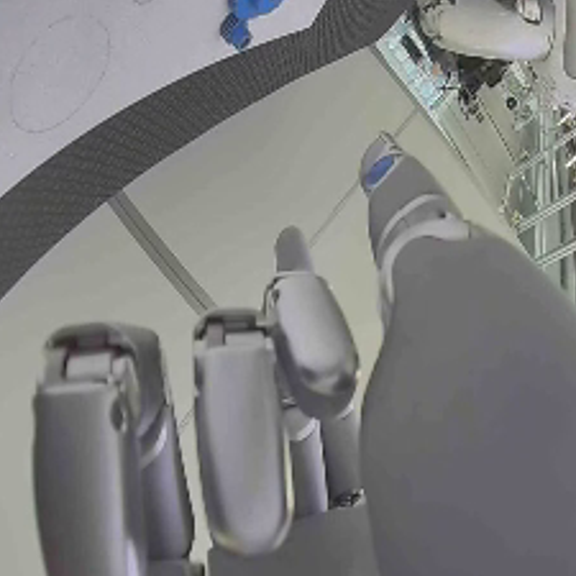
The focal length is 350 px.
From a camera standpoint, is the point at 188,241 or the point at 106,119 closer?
the point at 106,119

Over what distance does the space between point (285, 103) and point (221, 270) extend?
0.512m

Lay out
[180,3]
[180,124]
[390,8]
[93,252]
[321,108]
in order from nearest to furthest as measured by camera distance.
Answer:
1. [180,3]
2. [180,124]
3. [390,8]
4. [93,252]
5. [321,108]

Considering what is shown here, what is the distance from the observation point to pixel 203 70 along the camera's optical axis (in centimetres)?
31.0

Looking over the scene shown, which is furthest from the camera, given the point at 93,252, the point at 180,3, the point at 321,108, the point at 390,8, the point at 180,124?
the point at 321,108

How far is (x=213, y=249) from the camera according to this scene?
1.122m

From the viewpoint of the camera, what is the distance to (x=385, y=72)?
4.261 ft

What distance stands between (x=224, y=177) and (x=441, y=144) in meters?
0.917

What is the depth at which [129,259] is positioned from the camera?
97.7 centimetres

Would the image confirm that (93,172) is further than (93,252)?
No

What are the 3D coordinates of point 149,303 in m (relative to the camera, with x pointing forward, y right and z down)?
(1.016, -0.413, 0.034)

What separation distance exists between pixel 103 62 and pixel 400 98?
1.410 metres

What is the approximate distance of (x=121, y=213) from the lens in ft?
3.131

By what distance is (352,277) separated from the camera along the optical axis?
4.741 ft

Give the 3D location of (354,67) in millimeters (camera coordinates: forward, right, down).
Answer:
(1257, 231, -700)

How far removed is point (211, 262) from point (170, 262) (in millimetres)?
140

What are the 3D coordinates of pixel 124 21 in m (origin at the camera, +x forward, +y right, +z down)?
(0.180, -0.105, -0.124)

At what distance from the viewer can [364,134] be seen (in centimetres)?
129.9

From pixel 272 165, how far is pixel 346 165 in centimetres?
31.1

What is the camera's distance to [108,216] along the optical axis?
3.075 feet

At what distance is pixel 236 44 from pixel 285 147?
97.0 cm

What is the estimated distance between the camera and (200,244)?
109.9 cm

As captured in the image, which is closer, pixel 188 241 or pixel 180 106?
pixel 180 106
